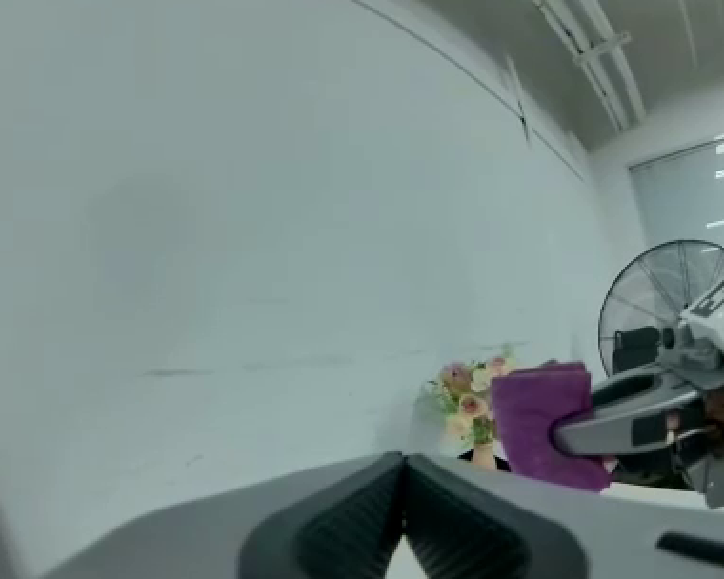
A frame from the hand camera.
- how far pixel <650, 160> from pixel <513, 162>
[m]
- 1.873 metres.
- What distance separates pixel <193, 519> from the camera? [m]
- 0.056 metres.
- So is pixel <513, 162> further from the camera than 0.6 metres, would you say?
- Yes.
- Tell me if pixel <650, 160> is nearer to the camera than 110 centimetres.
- No.
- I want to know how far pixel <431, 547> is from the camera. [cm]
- 7.4 centimetres.
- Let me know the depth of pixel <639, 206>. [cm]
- 165.7 centimetres.
